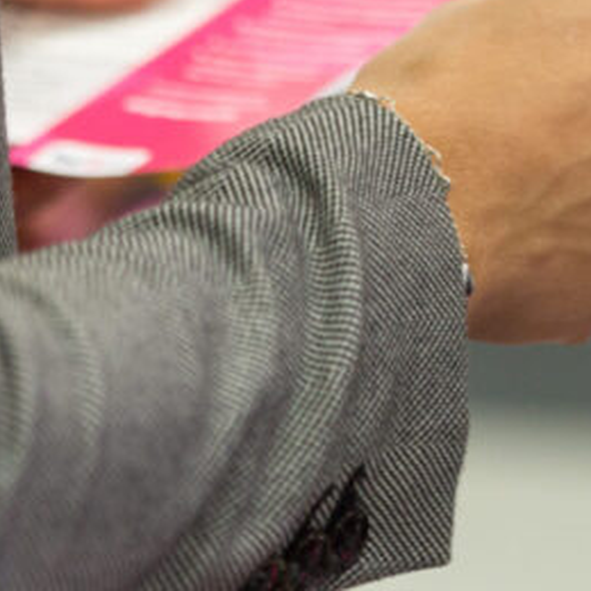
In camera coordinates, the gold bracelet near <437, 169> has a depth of 25.2 inches.
